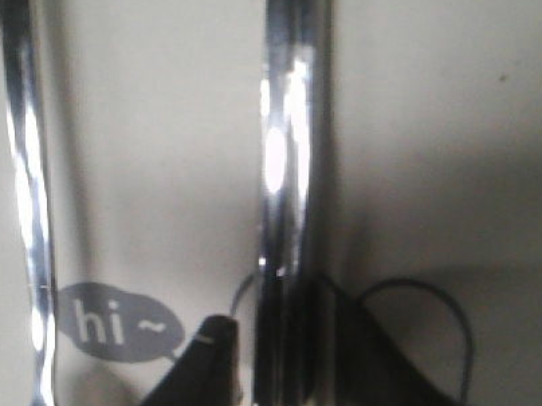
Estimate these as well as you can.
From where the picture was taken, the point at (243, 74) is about 0.119 m away.
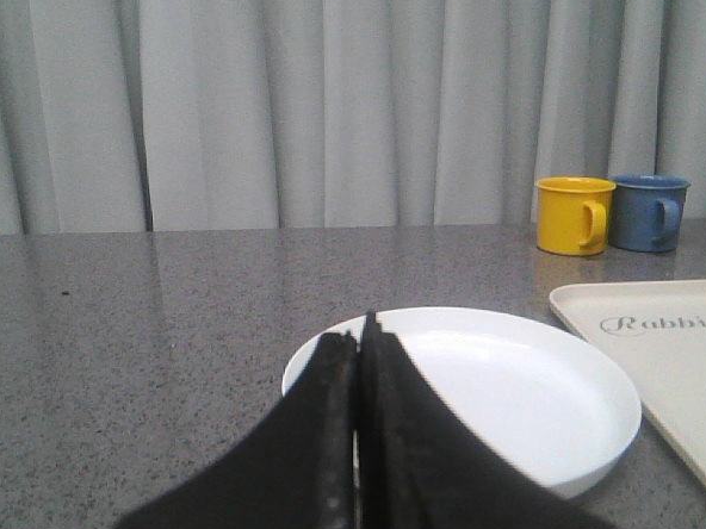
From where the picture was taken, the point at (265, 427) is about 0.082 m away.
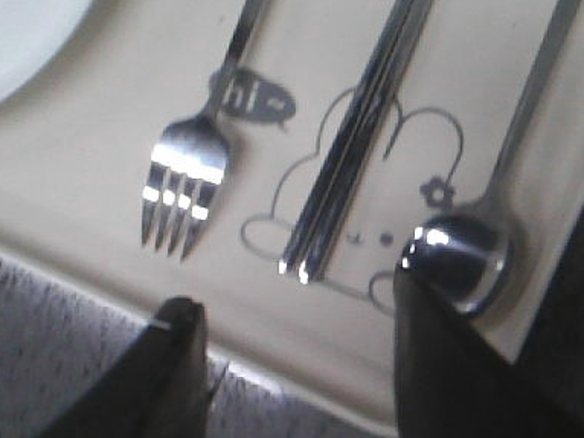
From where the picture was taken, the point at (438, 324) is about 0.102 m away.
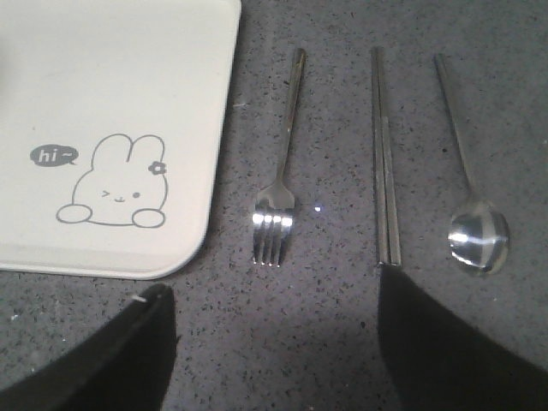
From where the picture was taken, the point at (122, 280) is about 0.248 m away.
